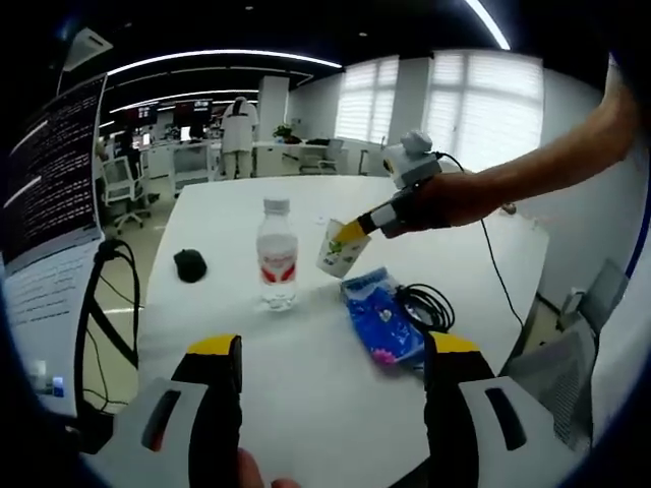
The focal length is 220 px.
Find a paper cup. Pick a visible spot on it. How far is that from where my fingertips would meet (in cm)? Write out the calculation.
Where the fingertips would meet: pixel (327, 325), depth ≈ 12.4 cm
Paper cup: pixel (338, 256), depth ≈ 33.4 cm
Forward = object depth - fingertip depth = 33.4 - 12.4 = 21.0 cm
Right of the fingertips ≈ 1.2 cm
Down from the fingertips ≈ -2.9 cm
Distance = √(forward² + right² + down²) = √(21.0² + 1.2² + (-2.9)²) = 21.2 cm
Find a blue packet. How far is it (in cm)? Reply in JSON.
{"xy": [392, 341], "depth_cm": 26.9}
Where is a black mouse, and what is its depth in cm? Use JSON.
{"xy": [190, 264], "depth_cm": 34.1}
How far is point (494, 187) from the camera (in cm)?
20.9
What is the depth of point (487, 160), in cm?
201.2
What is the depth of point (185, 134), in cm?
229.0
